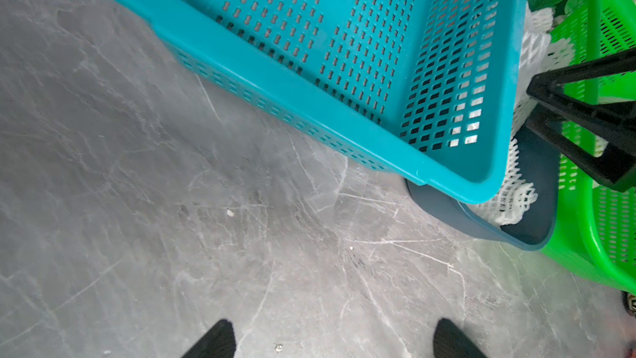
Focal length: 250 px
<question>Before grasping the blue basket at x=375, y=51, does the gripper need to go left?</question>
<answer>No</answer>
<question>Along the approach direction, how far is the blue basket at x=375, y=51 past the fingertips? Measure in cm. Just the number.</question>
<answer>23.6</answer>
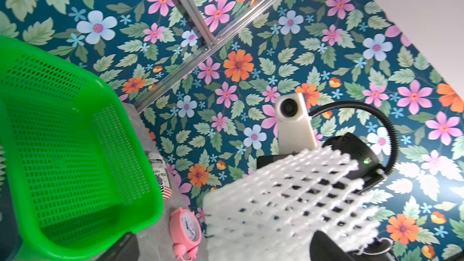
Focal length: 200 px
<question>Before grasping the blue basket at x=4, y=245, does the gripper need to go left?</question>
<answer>Yes</answer>
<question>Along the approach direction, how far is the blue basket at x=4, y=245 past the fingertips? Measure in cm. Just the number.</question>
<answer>8.6</answer>
